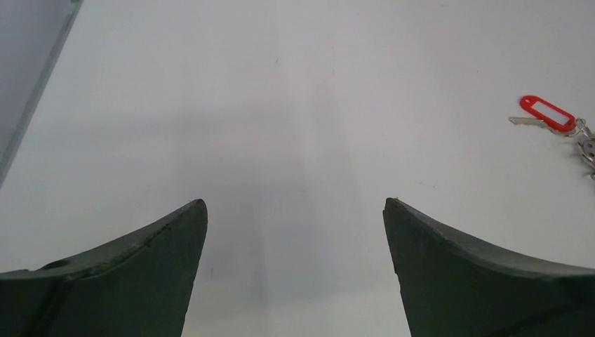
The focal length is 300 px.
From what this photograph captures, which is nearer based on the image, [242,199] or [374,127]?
[242,199]

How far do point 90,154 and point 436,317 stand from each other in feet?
0.97

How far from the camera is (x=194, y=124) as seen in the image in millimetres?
281

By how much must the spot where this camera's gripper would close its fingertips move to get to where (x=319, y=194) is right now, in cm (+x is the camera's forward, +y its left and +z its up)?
(9.4, -1.8, -0.2)

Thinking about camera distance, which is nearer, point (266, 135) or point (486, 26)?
point (266, 135)

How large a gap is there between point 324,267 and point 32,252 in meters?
0.22

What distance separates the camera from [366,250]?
0.723 ft

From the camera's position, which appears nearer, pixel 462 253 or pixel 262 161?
pixel 462 253

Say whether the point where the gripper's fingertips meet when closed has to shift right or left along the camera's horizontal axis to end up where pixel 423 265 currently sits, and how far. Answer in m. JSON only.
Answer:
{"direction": "right", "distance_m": 0.045}

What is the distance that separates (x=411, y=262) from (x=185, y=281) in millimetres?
89

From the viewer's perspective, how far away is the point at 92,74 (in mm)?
318

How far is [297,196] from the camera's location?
0.24m

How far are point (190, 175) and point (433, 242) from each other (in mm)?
208

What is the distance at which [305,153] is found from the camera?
0.26 m

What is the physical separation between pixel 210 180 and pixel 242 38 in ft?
0.60

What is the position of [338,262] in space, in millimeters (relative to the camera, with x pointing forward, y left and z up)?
(217, -28, -66)

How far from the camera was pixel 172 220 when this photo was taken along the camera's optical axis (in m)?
0.11

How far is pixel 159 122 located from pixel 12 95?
0.19 m

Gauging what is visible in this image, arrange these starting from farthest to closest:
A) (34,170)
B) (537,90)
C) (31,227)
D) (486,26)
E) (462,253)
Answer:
(486,26)
(537,90)
(34,170)
(31,227)
(462,253)

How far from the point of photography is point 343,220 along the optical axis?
0.23 m

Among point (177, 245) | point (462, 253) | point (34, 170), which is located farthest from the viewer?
point (34, 170)

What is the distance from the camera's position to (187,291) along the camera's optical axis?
0.403 ft

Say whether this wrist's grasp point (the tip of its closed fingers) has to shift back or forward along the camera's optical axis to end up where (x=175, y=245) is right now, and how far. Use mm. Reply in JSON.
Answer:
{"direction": "back", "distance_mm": 39}

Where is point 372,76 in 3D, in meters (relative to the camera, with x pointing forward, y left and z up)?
(0.307, -0.075, 0.095)

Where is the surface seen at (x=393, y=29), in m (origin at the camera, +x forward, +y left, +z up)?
(0.344, -0.109, 0.160)

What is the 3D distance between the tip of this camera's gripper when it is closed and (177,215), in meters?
0.06

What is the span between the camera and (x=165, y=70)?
1.043 feet
